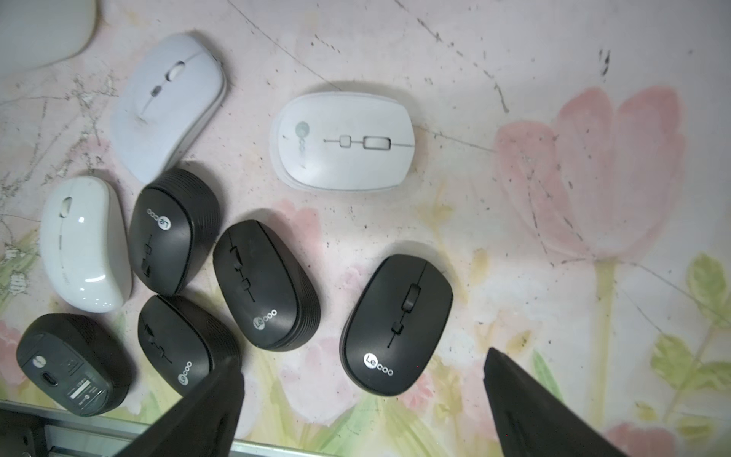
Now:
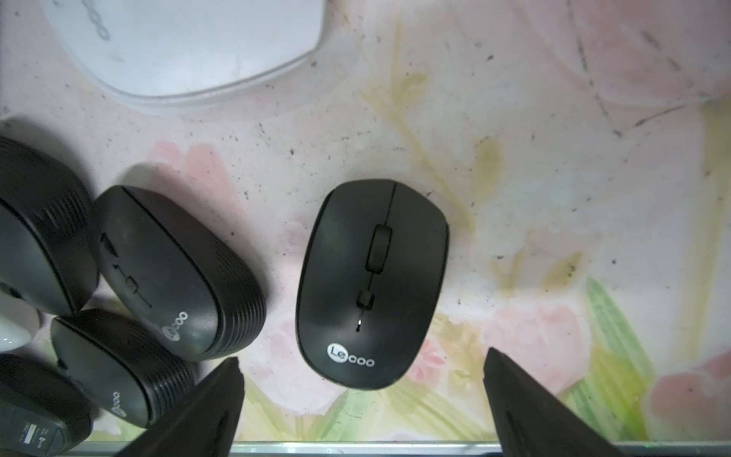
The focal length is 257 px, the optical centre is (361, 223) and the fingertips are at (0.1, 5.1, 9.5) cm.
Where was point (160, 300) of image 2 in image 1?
[262, 298]
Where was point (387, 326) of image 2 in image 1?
[407, 348]
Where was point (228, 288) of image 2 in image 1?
[305, 301]
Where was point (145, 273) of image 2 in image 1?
[257, 278]
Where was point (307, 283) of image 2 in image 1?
[360, 309]
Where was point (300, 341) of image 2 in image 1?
[345, 348]
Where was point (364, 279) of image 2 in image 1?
[399, 314]
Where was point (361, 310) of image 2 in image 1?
[393, 334]
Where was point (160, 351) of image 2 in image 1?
[227, 339]
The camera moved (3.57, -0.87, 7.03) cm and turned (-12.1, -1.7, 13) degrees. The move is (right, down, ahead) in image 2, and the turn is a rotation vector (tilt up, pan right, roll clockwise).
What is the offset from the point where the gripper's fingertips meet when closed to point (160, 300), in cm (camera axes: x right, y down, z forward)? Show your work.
Same point in image 1: (262, 298)
Lens distortion: small
With the camera's turn undone = (262, 298) rotated by (12.1, 1.7, -13) degrees = (287, 260)
Shift in x = 287 - 160 = 127 px
Pixels from centre = 287 - 361 = -74 px
Depth = (focal length * move right - pixels from centre * move ahead) / shift = (257 * 3.57 - (-74) * 7.03) / 127 = (917.49 - (-520.22)) / 127 = 1437.71 / 127 = 11.3 cm
Right of the camera ≈ -8.9 cm
Down from the camera ≈ 3.1 cm
Offset = (right, down, depth) - fingertips = (-8.9, 3.1, 11.3) - (0.1, 5.1, 9.5) = (-9.0, -2.0, 1.8) cm
Between the fingers? no
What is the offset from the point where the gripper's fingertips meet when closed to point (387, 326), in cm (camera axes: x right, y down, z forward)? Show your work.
Same point in image 1: (407, 348)
Lens distortion: small
With the camera's turn undone = (407, 348) rotated by (12.1, 1.7, -13) degrees = (431, 274)
Shift in y = 274 - 326 = -52 px
Pixels from centre = 274 - 223 = 51 px
Depth = (focal length * move down - pixels from centre * move ahead) / shift = (257 * (-0.87) - 51 * 7.03) / (-52) = (-223.59 - 358.53) / (-52) = -582.12 / (-52) = 11.2 cm
Right of the camera ≈ 1.1 cm
Down from the camera ≈ 4.2 cm
Offset = (right, down, depth) - fingertips = (1.1, 4.2, 11.2) - (0.1, 5.1, 9.5) = (1.0, -0.9, 1.7) cm
Between the fingers? no
